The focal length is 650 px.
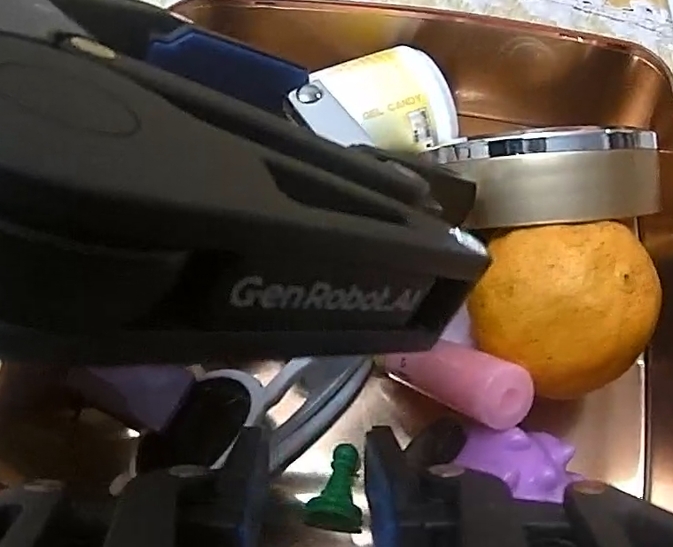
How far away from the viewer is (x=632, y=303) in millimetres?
148

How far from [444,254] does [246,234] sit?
36 mm

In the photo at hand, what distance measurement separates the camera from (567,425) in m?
0.196

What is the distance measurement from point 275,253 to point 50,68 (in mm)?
35

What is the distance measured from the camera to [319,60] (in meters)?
0.234

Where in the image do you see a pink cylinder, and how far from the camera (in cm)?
(475, 391), 15.3 cm

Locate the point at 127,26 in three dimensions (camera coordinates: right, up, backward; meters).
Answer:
(-0.047, 0.057, -0.138)

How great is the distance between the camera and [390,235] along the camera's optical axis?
0.085 metres

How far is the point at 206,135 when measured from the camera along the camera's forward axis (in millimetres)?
77

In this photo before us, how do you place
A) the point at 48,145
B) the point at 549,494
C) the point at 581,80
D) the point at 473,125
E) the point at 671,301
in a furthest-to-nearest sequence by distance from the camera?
the point at 473,125 → the point at 581,80 → the point at 671,301 → the point at 549,494 → the point at 48,145

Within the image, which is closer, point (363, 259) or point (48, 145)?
point (48, 145)

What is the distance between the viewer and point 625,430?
19.1cm

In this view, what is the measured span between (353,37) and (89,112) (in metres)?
0.174

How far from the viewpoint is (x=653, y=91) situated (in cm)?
20.0

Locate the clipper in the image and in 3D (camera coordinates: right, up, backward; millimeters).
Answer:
(324, 112), at (-3, 44, -176)

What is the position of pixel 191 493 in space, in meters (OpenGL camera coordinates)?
(-0.021, -0.032, -0.091)

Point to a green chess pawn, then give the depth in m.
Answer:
[338,488], 0.180 m

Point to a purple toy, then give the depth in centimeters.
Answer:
(520,462), 14.5 centimeters

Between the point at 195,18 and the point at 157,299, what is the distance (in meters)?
0.181

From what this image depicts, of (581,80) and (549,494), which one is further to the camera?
(581,80)

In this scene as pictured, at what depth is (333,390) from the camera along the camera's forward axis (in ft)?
0.631
